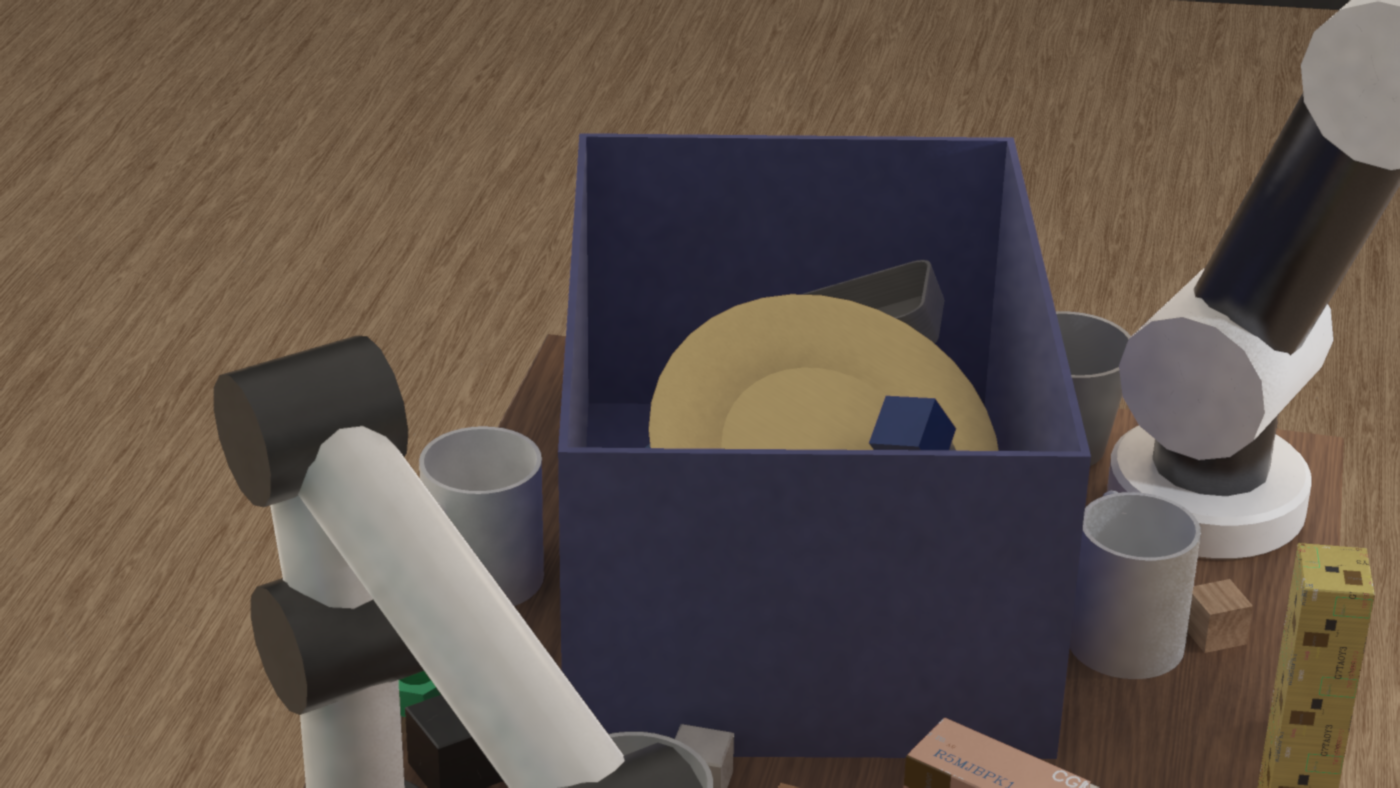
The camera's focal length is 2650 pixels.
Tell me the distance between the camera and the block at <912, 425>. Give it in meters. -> Approx. 1.64m
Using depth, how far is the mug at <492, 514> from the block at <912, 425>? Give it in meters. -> Approx. 0.27m
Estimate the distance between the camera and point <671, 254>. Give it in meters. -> Approx. 1.87m
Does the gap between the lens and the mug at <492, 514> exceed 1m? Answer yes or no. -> Yes
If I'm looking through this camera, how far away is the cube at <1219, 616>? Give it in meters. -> Approx. 1.69m
